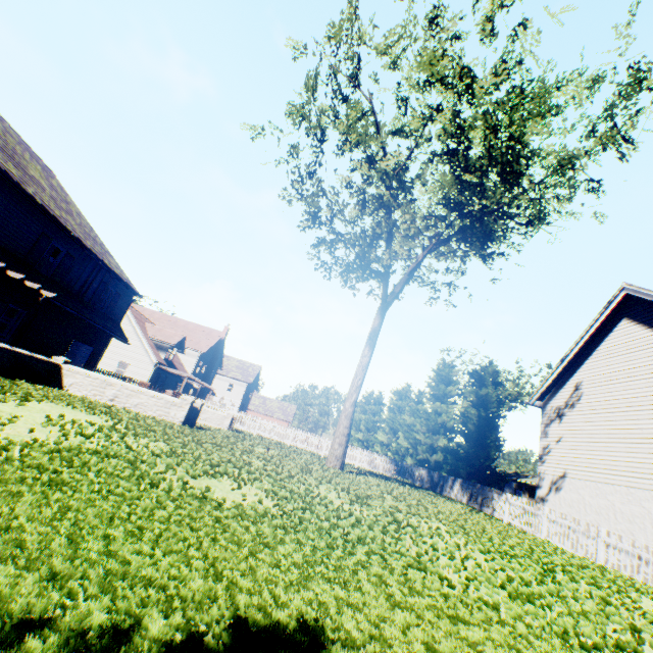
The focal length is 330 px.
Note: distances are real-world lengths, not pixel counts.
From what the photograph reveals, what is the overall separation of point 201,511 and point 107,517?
1090 millimetres

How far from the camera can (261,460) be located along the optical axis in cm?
910

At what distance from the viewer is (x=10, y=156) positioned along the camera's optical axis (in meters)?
14.4

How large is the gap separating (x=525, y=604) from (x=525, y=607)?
10 centimetres

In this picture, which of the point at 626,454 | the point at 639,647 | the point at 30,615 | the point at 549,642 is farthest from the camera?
the point at 626,454

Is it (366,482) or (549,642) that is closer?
(549,642)

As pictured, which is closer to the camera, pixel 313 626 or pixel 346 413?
pixel 313 626

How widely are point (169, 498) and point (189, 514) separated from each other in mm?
419

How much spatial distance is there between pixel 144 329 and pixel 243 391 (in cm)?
2834

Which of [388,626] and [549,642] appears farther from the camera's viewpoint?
[549,642]

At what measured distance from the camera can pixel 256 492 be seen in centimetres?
568

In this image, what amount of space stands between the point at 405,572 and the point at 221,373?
5749cm

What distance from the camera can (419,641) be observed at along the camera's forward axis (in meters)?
2.91

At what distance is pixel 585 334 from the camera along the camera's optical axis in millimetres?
14711

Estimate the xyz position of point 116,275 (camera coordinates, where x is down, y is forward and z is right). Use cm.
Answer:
(-320, 2070, -1330)

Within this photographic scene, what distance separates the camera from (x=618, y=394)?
1283 centimetres

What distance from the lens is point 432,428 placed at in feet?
111

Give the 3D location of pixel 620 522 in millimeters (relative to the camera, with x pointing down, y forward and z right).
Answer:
(6800, 11305, 10192)

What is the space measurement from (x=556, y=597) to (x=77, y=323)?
923 inches

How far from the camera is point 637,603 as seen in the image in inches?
241

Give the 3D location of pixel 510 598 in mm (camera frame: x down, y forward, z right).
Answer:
(3614, 4340, 2448)

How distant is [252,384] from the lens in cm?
6312

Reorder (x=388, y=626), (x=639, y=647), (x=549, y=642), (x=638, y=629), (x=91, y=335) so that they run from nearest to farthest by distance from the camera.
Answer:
(x=388, y=626), (x=549, y=642), (x=639, y=647), (x=638, y=629), (x=91, y=335)
